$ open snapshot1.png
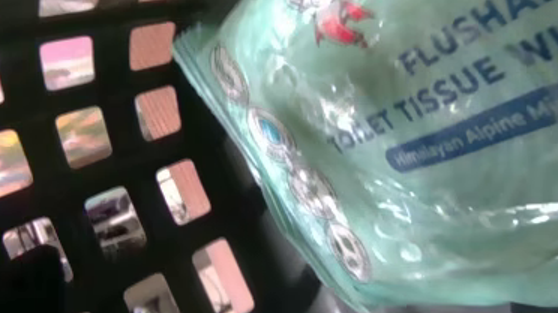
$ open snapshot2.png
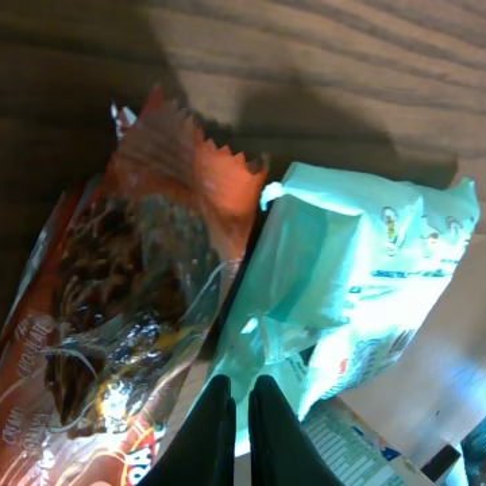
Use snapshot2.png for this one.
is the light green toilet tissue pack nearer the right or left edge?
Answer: right
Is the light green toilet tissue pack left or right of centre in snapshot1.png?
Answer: right
